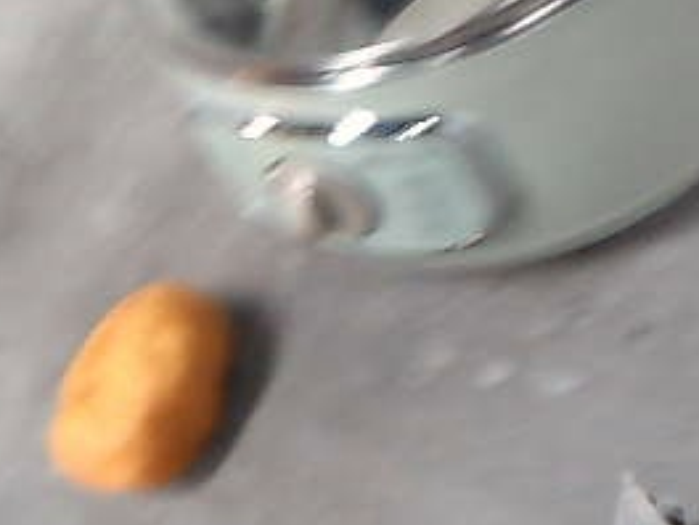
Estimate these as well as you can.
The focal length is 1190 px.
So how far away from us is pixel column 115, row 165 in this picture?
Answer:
59.4 cm
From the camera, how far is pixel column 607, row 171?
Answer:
40.6 cm
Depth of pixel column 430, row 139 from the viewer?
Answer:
37.6 cm
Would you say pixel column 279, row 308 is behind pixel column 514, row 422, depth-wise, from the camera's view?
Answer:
yep
